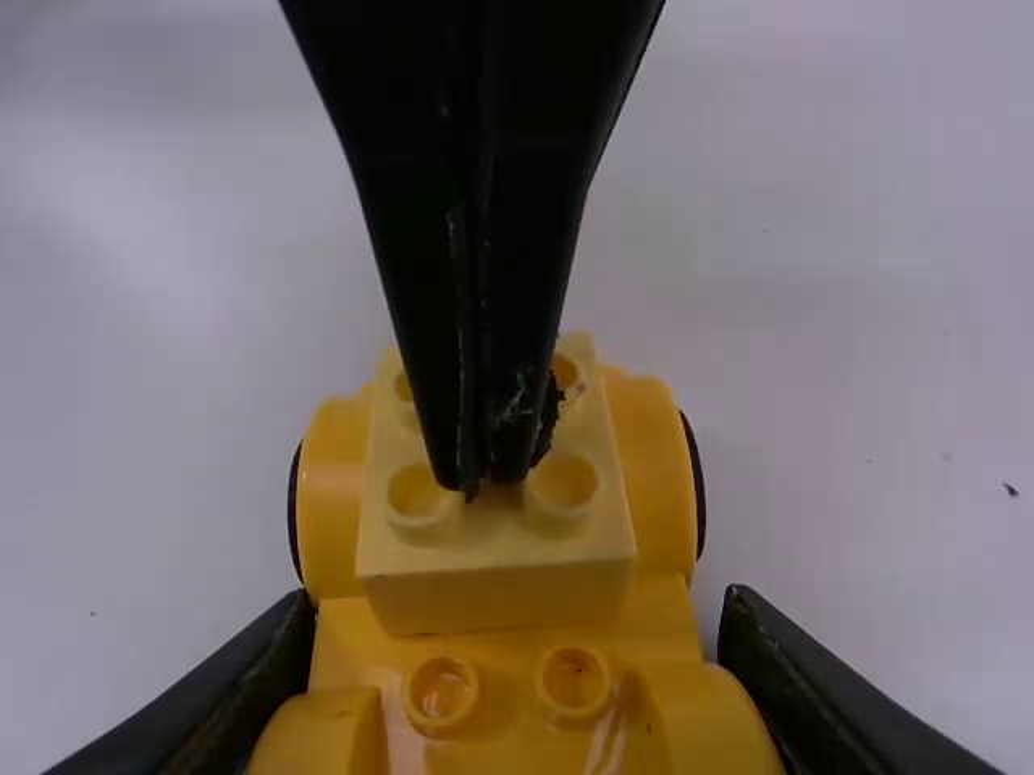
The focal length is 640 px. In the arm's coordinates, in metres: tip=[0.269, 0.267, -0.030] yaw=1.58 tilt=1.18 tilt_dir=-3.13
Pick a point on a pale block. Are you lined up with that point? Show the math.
Pale block: pixel (493, 586)
Spot straight below the gripper: (523, 626)
Offset right in the picture ≈ -0.003 m
Offset up in the picture ≈ -0.004 m
Picture right, in the arm's axes = (cos(yaw), sin(yaw)) = (cos(1.58), sin(1.58)) = (-0.009, 1.000)
Picture up, in the arm's axes = (-sin(yaw), cos(yaw)) = (-1.000, -0.009)
Move = offset right · picture right + offset up · picture up = -0.003 · (-0.009, 1.000) + (-0.004) · (-1.000, -0.009) = (0.004, -0.003) m
New position = tip + move = (0.269, 0.267) + (0.004, -0.003) = (0.273, 0.264) m
Length of the move = √(0.004² + (-0.003)²) = 0.005 m
Lined up (within 0.02 m)? 0.005 < 0.02, so yes
